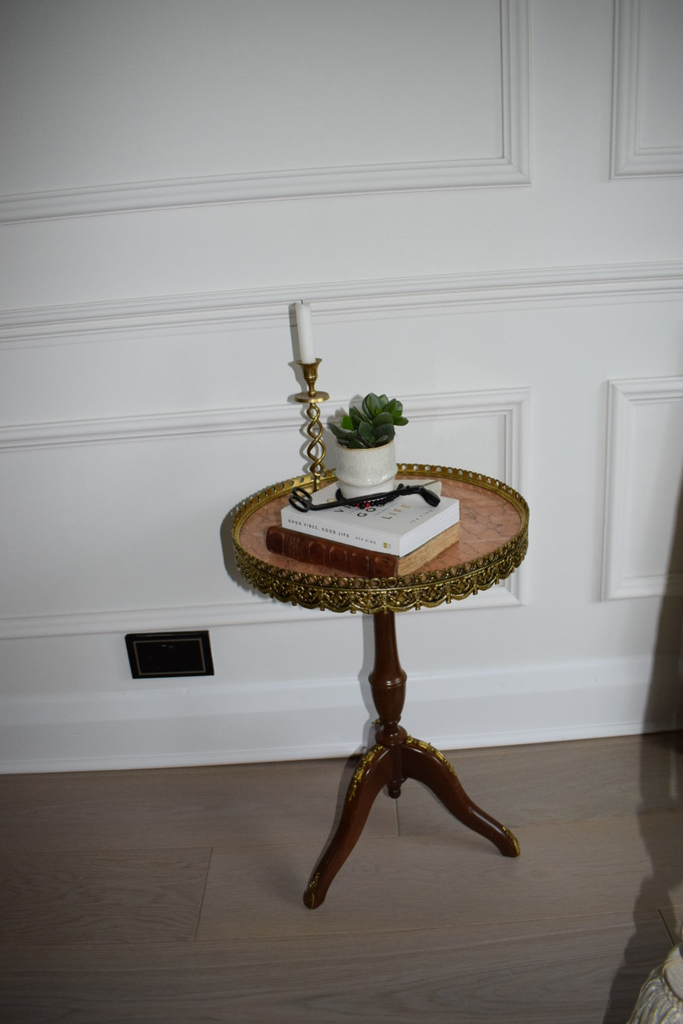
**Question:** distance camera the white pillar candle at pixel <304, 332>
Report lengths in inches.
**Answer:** Roughly 49.6 inches from the viewpoint.

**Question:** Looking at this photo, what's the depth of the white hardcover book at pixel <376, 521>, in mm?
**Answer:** Around 1184 millimetres.

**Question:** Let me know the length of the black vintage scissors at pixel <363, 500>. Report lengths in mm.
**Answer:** Around 172 millimetres long.

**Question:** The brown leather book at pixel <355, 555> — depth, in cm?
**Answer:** It's roughly 115.8 centimetres from the lens.

